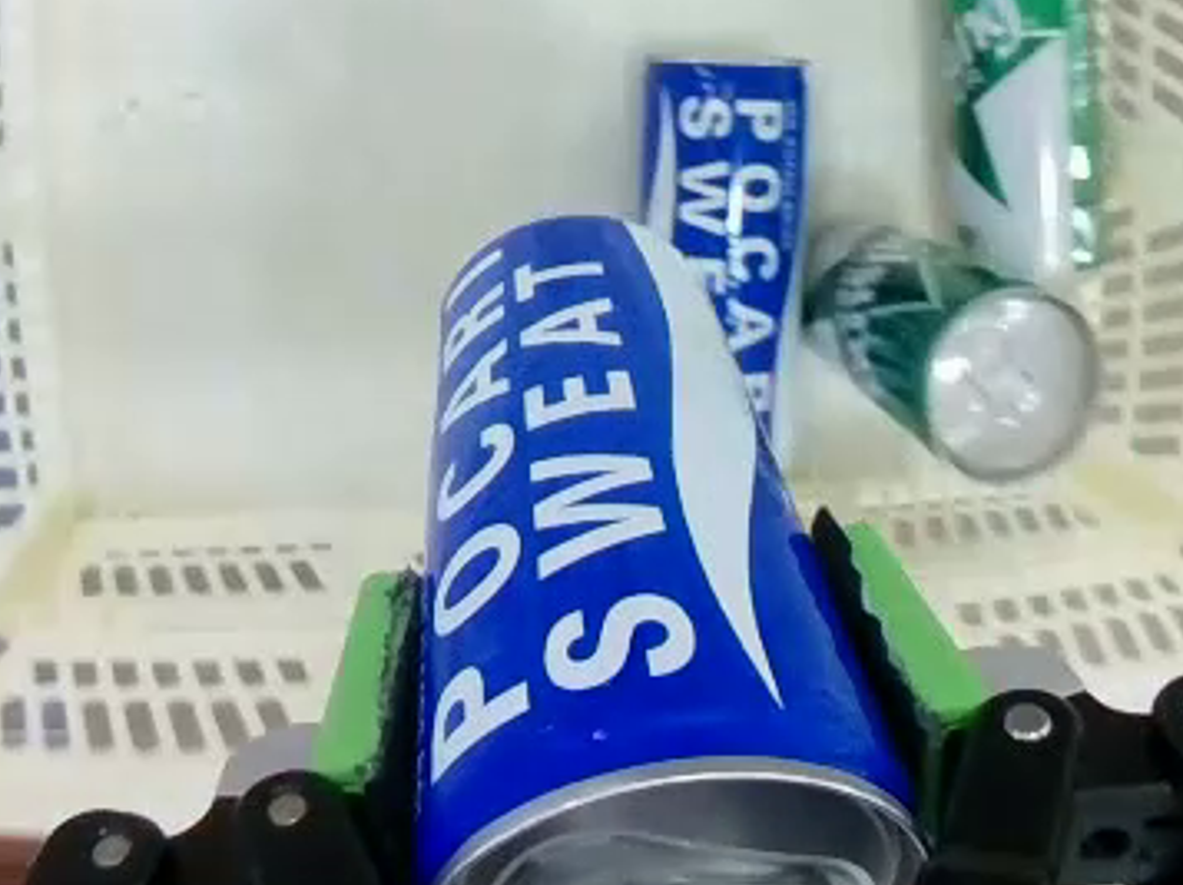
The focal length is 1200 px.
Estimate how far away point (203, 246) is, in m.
0.39
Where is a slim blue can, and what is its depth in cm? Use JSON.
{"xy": [604, 568], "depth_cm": 11.7}
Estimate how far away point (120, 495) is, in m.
0.40
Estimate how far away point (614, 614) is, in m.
0.11
